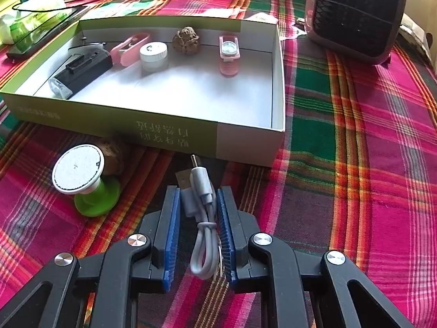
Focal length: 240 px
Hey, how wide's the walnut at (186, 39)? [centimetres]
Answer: 2.7 cm
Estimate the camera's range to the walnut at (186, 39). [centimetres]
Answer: 22.2 cm
